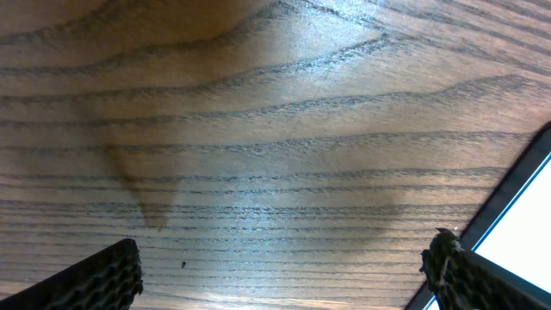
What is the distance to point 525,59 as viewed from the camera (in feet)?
0.301

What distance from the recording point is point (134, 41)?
7.8 centimetres

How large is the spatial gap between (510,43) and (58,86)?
14.0cm

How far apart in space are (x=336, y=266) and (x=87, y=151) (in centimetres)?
11.0

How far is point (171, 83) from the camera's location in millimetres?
84

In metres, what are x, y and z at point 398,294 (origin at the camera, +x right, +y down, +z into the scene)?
(0.062, 0.071, 0.142)

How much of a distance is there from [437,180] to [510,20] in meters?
0.058

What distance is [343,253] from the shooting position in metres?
0.124

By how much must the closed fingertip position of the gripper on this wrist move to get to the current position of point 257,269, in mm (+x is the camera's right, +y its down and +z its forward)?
(-7, 17, 28)

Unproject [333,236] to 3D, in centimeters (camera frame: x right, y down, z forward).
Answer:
(2.4, 3.4, 11.9)

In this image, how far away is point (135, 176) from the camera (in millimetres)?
97

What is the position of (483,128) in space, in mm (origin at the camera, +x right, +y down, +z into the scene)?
(76, -10, 102)

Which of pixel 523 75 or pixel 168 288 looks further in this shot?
pixel 168 288

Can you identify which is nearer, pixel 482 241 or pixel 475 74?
pixel 475 74

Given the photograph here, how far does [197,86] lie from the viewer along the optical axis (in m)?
0.085

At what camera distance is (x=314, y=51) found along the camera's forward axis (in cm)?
8.4

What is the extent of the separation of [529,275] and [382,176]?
0.364 ft

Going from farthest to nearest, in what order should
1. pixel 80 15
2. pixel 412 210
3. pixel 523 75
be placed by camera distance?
pixel 412 210 → pixel 523 75 → pixel 80 15

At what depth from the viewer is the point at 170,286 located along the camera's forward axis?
0.123m

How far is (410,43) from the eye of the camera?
3.37 inches

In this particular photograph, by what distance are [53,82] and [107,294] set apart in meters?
0.064

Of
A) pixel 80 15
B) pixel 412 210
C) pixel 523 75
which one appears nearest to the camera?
pixel 80 15

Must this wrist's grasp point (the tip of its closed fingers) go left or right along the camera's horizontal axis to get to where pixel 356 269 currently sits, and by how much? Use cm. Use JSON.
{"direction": "right", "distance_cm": 3.8}

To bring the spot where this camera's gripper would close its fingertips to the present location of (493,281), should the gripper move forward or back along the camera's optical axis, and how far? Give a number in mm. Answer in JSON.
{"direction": "back", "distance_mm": 29}

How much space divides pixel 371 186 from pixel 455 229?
0.051 m

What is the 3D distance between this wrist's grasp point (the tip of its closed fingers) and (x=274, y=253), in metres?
0.026

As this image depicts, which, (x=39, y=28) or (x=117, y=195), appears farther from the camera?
(x=117, y=195)
